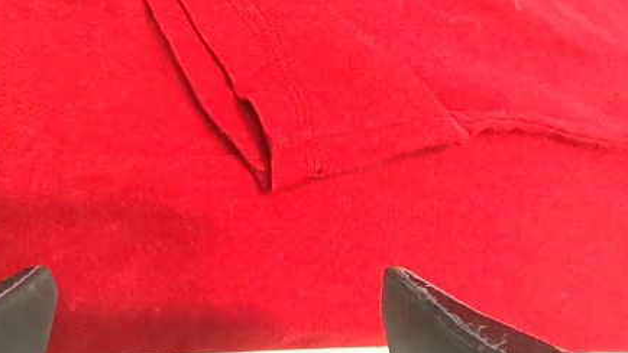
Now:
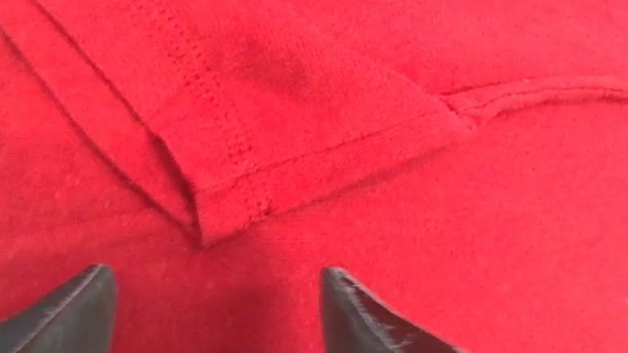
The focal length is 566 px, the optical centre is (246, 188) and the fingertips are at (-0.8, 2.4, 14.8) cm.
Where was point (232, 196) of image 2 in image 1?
[296, 154]
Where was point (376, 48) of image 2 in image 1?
[402, 65]
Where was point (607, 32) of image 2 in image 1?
[557, 89]
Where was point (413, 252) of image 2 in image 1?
[416, 226]
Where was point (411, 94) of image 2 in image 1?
[430, 101]
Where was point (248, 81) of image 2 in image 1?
[314, 70]
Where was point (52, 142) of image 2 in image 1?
[166, 88]
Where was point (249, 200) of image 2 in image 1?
[308, 160]
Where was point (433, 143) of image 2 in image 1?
[441, 141]
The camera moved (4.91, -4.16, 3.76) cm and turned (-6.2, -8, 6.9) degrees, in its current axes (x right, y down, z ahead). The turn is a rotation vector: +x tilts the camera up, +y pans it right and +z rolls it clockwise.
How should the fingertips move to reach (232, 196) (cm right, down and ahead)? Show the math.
Match in image 1: (296, 154)
Lens distortion: small
Corrected for the turn = (296, 154) rotated by (6.2, 8, -6.9) degrees = (370, 80)
Disparity in x = 370 - 232 = 138 px
Pixels from centre = 370 - 246 = 124 px
Depth = (focal length · move right - pixels from centre · move ahead) / disparity = (566 · 4.91 - 124 · 3.76) / 138 = (2779.06 - 466.24) / 138 = 2312.82 / 138 = 16.8 cm
Right of the camera = (x - centre x) · depth / focal length = (232 - 246) · 16.8 / 566 = -0.4 cm
Down from the camera = (y - centre y) · depth / focal length = (196 - 188) · 16.8 / 566 = 0.2 cm
Offset = (right, down, depth) - fingertips = (-0.4, 0.2, 16.8) - (-0.8, 2.4, 14.8) = (0.4, -2.2, 2.0) cm
Between the fingers? no
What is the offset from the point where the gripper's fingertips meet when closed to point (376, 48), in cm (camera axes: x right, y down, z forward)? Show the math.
Match in image 1: (402, 65)
Lens distortion: small
Corrected for the turn = (402, 65) rotated by (6.2, 8, -6.9) degrees = (476, -33)
Disparity in x = 476 - 376 = 100 px
Pixels from centre = 476 - 246 = 230 px
Depth = (focal length · move right - pixels from centre · move ahead) / disparity = (566 · 4.91 - 230 · 3.76) / 100 = (2779.06 - 864.8) / 100 = 1914.26 / 100 = 19.1 cm
Right of the camera = (x - centre x) · depth / focal length = (376 - 246) · 19.1 / 566 = 4.4 cm
Down from the camera = (y - centre y) · depth / focal length = (48 - 188) · 19.1 / 566 = -4.7 cm
Offset = (right, down, depth) - fingertips = (4.4, -4.7, 19.1) - (-0.8, 2.4, 14.8) = (5.2, -7.1, 4.3) cm
Between the fingers? no
